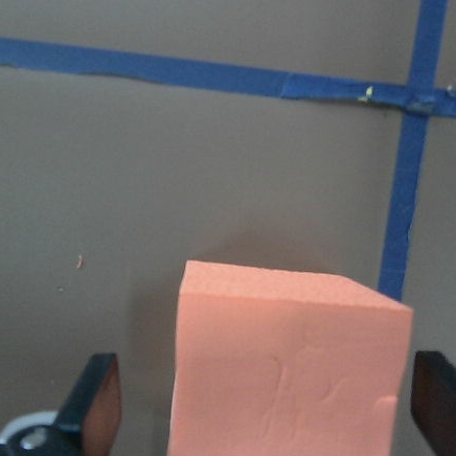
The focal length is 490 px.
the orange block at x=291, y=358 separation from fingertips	3.7 centimeters
